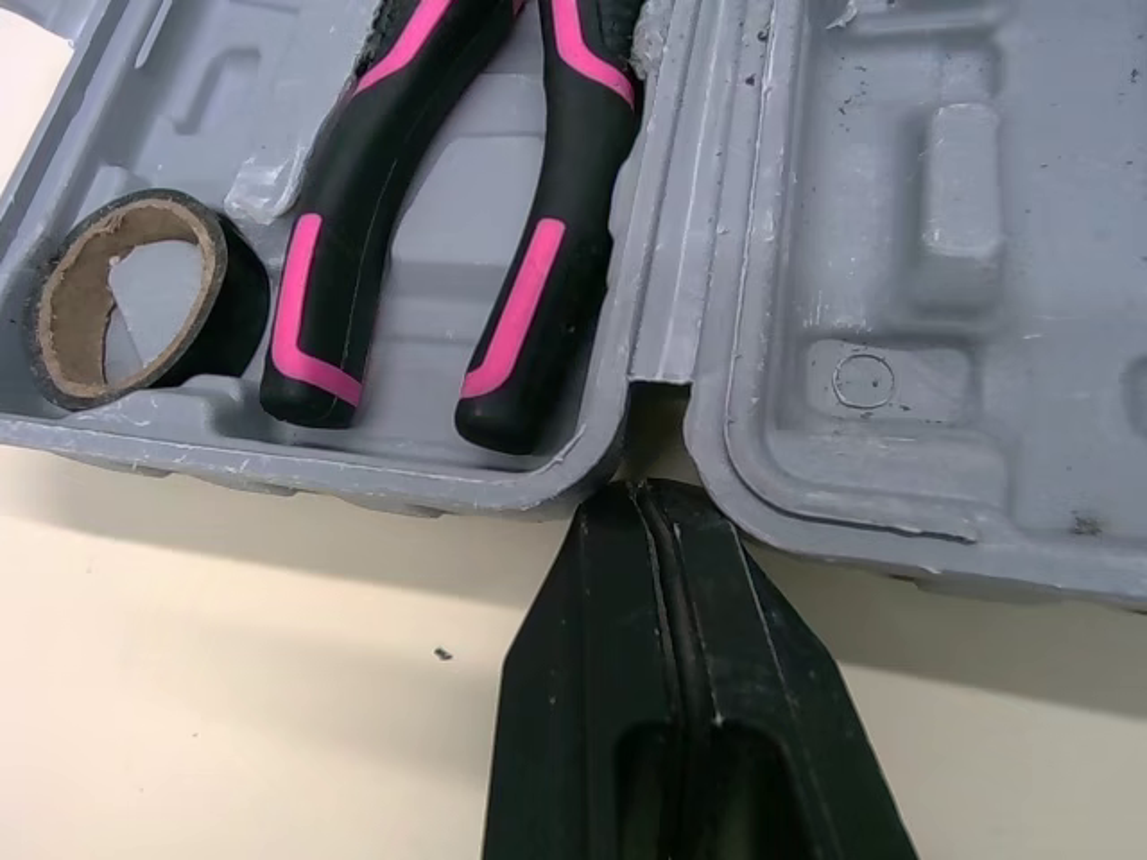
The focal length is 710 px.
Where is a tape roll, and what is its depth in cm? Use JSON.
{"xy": [74, 303], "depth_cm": 12.2}
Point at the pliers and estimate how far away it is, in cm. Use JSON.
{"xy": [432, 43], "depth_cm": 11.7}
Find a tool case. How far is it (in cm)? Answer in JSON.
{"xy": [879, 223], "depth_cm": 9.3}
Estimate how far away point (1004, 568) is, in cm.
6.8
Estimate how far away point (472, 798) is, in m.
0.094
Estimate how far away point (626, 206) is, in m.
0.096
